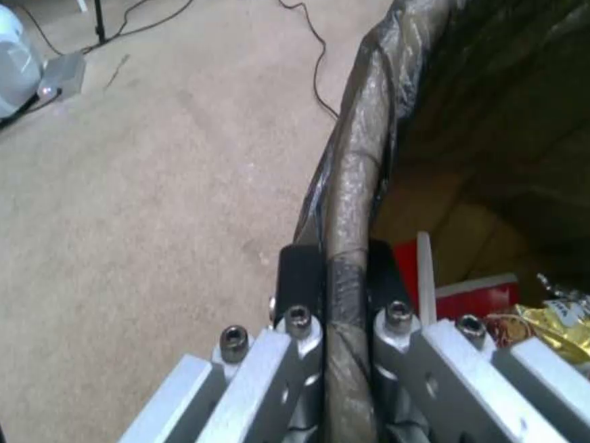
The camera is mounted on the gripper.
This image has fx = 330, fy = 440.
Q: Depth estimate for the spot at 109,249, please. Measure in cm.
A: 77.7 cm
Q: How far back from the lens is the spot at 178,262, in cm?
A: 73.4 cm
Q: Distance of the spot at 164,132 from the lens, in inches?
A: 40.6 in
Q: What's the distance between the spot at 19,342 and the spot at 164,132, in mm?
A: 555 mm
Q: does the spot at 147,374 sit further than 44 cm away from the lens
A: Yep
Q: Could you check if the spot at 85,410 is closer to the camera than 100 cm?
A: Yep
